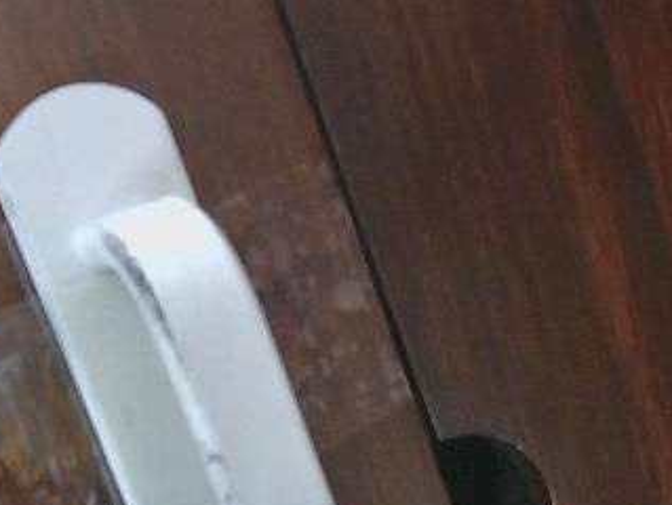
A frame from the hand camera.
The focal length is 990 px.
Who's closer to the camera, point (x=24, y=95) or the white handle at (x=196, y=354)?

The white handle at (x=196, y=354).

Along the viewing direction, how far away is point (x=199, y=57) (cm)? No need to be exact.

16 cm.

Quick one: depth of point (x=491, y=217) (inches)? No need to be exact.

7 in.

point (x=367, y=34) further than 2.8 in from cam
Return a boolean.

True

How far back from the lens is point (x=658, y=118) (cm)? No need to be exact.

20 cm.

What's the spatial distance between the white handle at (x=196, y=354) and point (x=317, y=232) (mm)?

49 mm.

